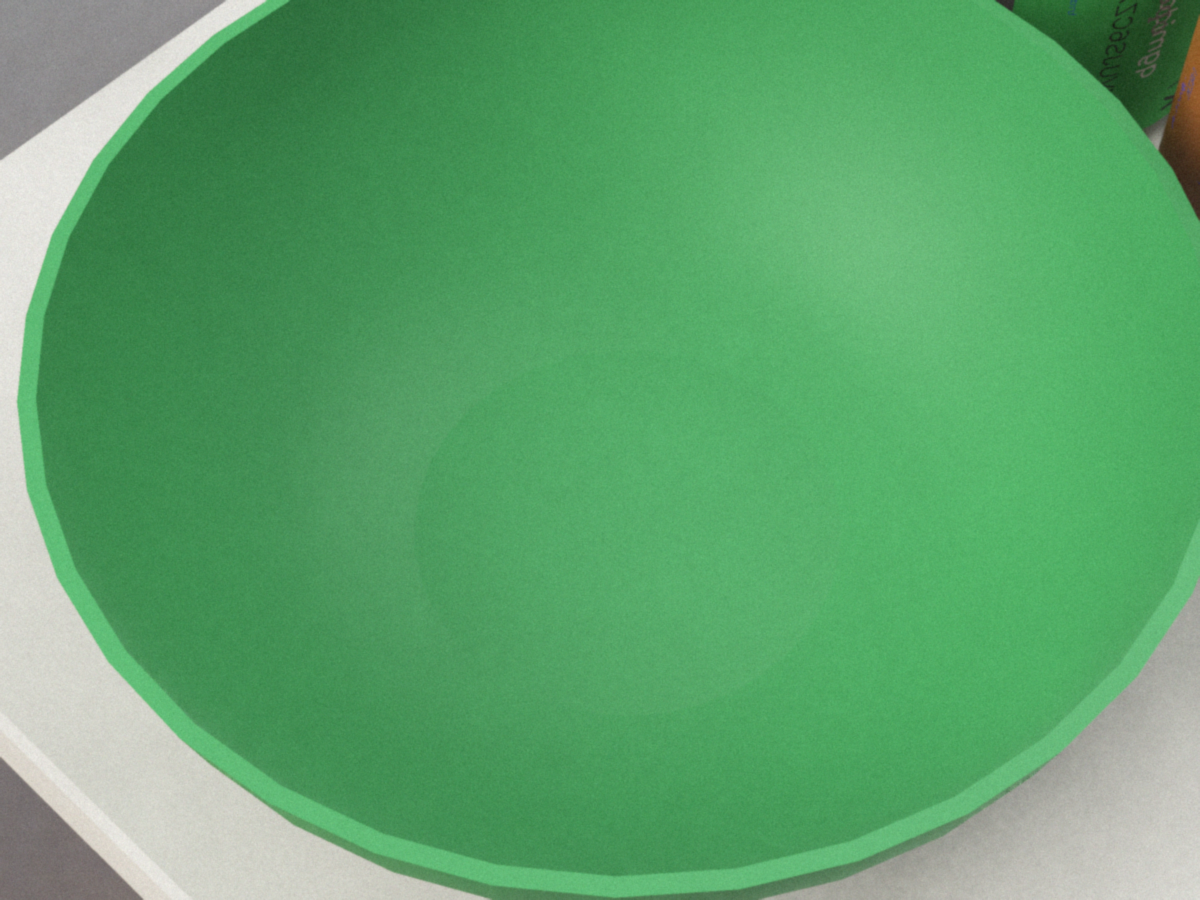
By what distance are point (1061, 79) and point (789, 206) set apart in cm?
6.3

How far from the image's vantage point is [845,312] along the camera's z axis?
1.347 feet

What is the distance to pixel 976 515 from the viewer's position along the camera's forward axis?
383 mm

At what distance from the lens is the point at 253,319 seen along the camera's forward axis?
394mm

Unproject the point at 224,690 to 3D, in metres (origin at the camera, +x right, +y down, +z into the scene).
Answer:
(-0.060, 0.039, 0.343)

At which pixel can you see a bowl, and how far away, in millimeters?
[622, 426], 406 millimeters

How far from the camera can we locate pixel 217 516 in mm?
374

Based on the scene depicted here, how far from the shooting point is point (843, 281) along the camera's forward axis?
41.1 cm

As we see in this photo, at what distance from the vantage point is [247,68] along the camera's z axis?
38.3 cm

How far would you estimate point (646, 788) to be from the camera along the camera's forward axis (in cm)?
36.0

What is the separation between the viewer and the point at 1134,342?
1.197 feet

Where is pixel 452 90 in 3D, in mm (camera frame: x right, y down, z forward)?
(-28, -69, 409)

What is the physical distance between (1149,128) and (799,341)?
0.10m

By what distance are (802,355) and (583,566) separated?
62mm

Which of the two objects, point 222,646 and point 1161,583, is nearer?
point 1161,583

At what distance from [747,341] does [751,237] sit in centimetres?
2.1

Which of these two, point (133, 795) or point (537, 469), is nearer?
point (133, 795)
